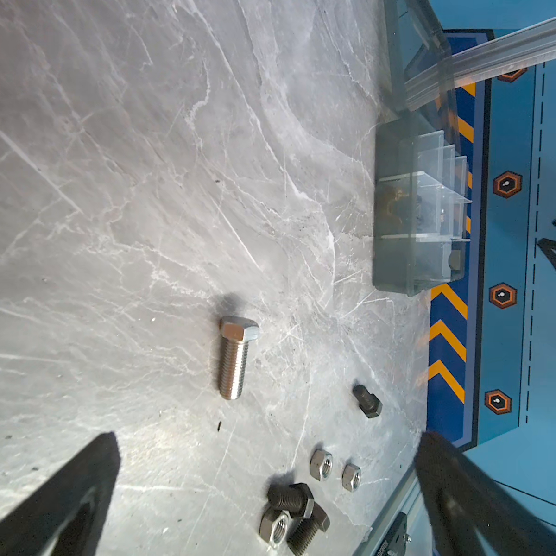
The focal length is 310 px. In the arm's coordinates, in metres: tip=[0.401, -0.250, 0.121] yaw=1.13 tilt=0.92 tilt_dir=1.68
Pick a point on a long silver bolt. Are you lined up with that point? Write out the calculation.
Long silver bolt: pixel (238, 329)
Spot straight below the gripper: (114, 371)
Offset right in the picture ≈ 0.069 m
Offset up in the picture ≈ 0.013 m
Picture right, in the arm's axes = (cos(yaw), sin(yaw)) = (cos(1.13), sin(1.13)) = (0.427, 0.904)
Picture up, in the arm's axes = (-sin(yaw), cos(yaw)) = (-0.904, 0.427)
Move = offset right × picture right + offset up × picture up = 0.069 × (0.427, 0.904) + 0.013 × (-0.904, 0.427) = (0.018, 0.068) m
Goal = tip + move = (0.401, -0.250) + (0.018, 0.068) = (0.419, -0.182) m
Length of the move = √(0.018² + 0.068²) = 0.070 m
Lined up (within 0.02 m)? 0.070 ≥ 0.02, so no
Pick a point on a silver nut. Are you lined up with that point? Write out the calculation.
Silver nut: pixel (275, 520)
Spot straight below the gripper: (114, 371)
Offset right in the picture ≈ 0.122 m
Offset up in the picture ≈ -0.144 m
Picture right, in the arm's axes = (cos(yaw), sin(yaw)) = (cos(1.13), sin(1.13)) = (0.427, 0.904)
Picture up, in the arm's axes = (-sin(yaw), cos(yaw)) = (-0.904, 0.427)
Move = offset right × picture right + offset up × picture up = 0.122 × (0.427, 0.904) + (-0.144) × (-0.904, 0.427) = (0.182, 0.049) m
Goal = tip + move = (0.401, -0.250) + (0.182, 0.049) = (0.583, -0.201) m
Length of the move = √(0.182² + 0.049²) = 0.188 m
Lined up (within 0.02 m)? 0.188 ≥ 0.02, so no
